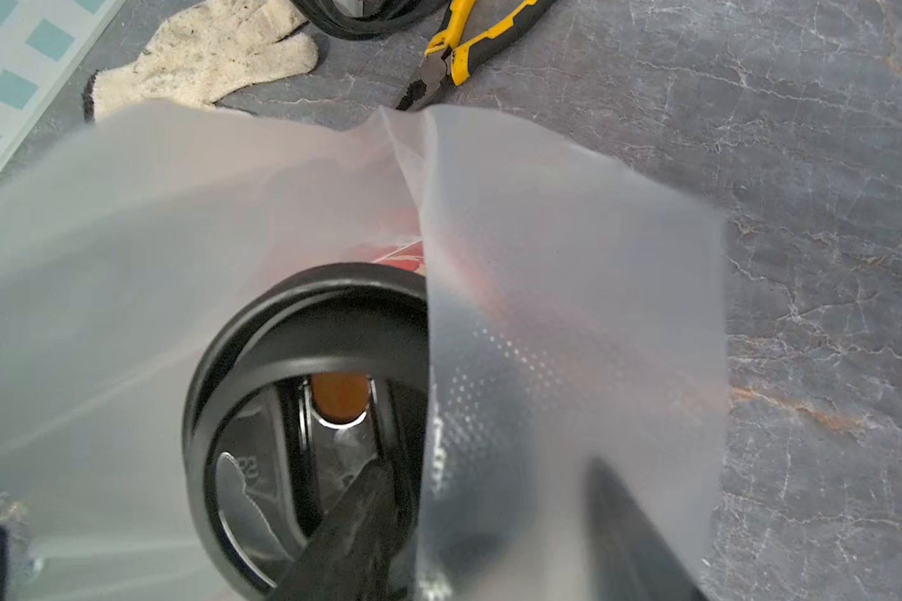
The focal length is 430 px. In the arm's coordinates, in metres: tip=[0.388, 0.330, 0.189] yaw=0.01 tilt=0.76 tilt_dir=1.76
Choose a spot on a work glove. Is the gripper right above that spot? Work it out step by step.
Work glove: pixel (212, 51)
Spot straight below the gripper: (538, 425)
Error right in the picture ≈ -0.269 m
Error up in the picture ≈ 0.273 m
Picture right, in the arm's axes = (cos(yaw), sin(yaw)) = (cos(0.01), sin(0.01)) = (1.000, 0.010)
Picture up, in the arm's axes = (-sin(yaw), cos(yaw)) = (-0.010, 1.000)
Move = error right × picture right + error up × picture up = -0.269 × (1.000, 0.010) + 0.273 × (-0.010, 1.000) = (-0.272, 0.270) m
Target = tip + move = (0.388, 0.330) + (-0.272, 0.270) = (0.116, 0.600) m
Distance to move = √((-0.272)² + 0.270²) = 0.383 m
Lined up (within 0.02 m)? 0.383 ≥ 0.02, so no
